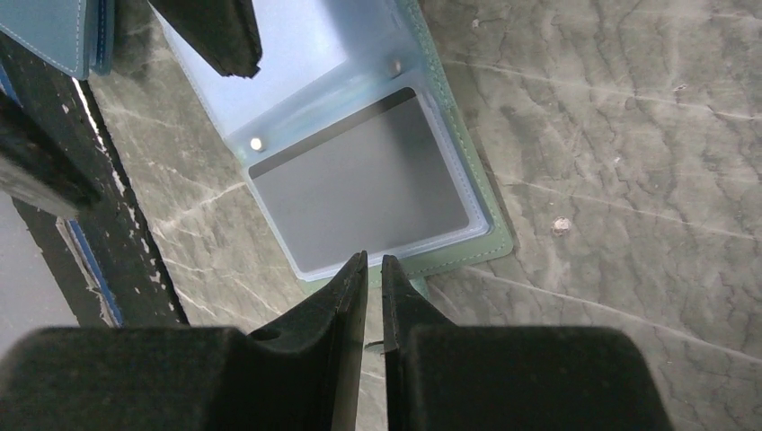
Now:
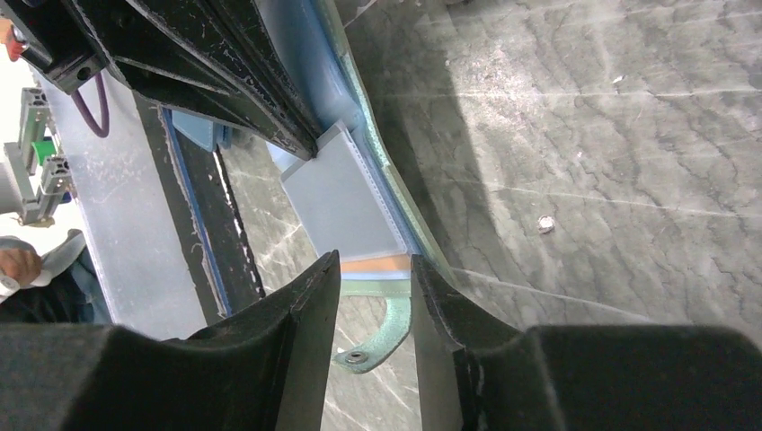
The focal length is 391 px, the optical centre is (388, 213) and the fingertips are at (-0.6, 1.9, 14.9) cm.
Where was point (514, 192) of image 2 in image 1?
[532, 189]
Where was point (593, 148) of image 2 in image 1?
[633, 156]
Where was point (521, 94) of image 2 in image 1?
[565, 82]
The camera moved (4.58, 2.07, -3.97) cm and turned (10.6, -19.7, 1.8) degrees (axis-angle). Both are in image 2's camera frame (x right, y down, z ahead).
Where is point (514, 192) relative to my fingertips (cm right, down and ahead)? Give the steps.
Same point in image 1: (532, 189)
Lens distortion: small
With the camera's turn undone = (532, 189) rotated by (-10.6, 19.7, -1.8) degrees = (717, 257)
Parallax in x = 717 - 514 = 203 px
Pixels from centre = 717 - 388 = 329 px
Depth = (focal length · move right - pixels from centre · move ahead) / parallax = (391 · 4.58 - 329 · (-3.97)) / 203 = (1790.78 - (-1306.13)) / 203 = 3096.91 / 203 = 15.3 cm
Right of the camera = (x - centre x) · depth / focal length = (514 - 388) · 15.3 / 391 = 4.9 cm
Down from the camera = (y - centre y) · depth / focal length = (192 - 213) · 15.3 / 391 = -0.8 cm
From the fingertips = (right, down, depth) - fingertips = (4.9, -0.8, 15.3) - (-0.6, 1.9, 14.9) = (5.5, -2.7, 0.4) cm
Would the fingertips close on that exact spot? no
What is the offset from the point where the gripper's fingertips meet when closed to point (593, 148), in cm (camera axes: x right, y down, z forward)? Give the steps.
Same point in image 1: (633, 156)
Lens distortion: small
With the camera's turn undone = (633, 156) rotated by (-10.6, 19.7, -1.8) degrees = (876, 209)
Parallax in x = 876 - 593 = 283 px
Pixels from centre = 876 - 388 = 488 px
Depth = (focal length · move right - pixels from centre · move ahead) / parallax = (391 · 4.58 - 488 · (-3.97)) / 283 = (1790.78 - (-1937.36)) / 283 = 3728.14 / 283 = 13.2 cm
Right of the camera = (x - centre x) · depth / focal length = (593 - 388) · 13.2 / 391 = 6.9 cm
Down from the camera = (y - centre y) · depth / focal length = (148 - 213) · 13.2 / 391 = -2.2 cm
From the fingertips = (right, down, depth) - fingertips = (6.9, -2.2, 13.2) - (-0.6, 1.9, 14.9) = (7.5, -4.1, -1.7) cm
Would the fingertips close on that exact spot? no
